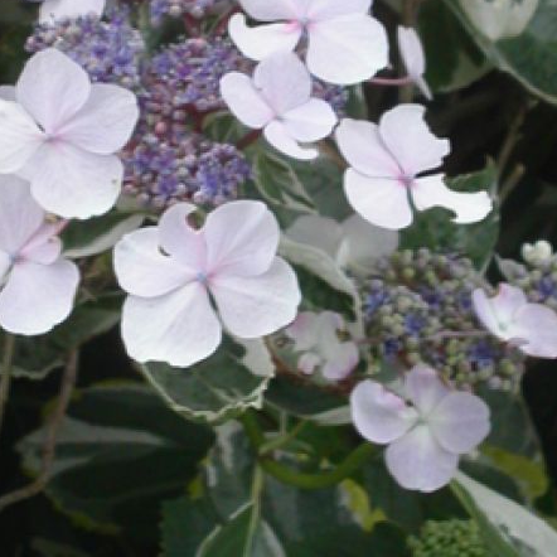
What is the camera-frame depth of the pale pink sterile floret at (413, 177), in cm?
80.8
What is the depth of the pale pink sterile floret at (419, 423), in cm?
83.0
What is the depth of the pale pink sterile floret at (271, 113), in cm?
78.8
